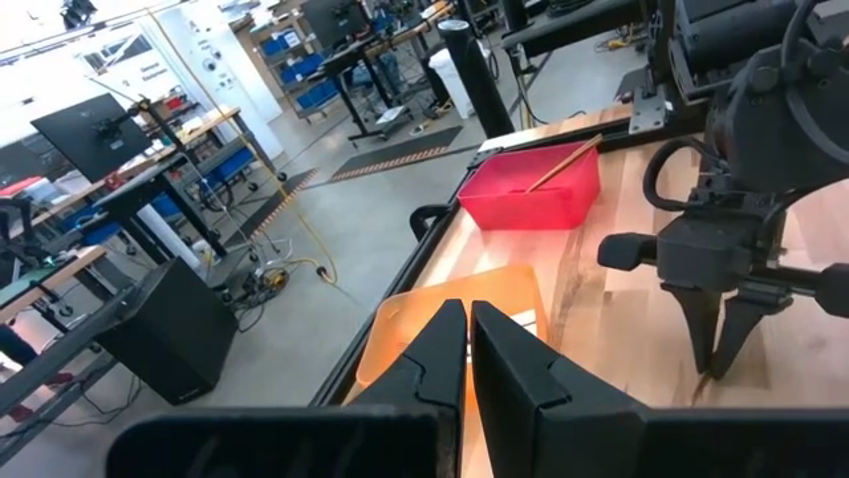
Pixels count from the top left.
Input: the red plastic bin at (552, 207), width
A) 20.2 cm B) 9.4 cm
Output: A)
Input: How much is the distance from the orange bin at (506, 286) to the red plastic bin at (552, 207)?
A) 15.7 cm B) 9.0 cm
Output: A)
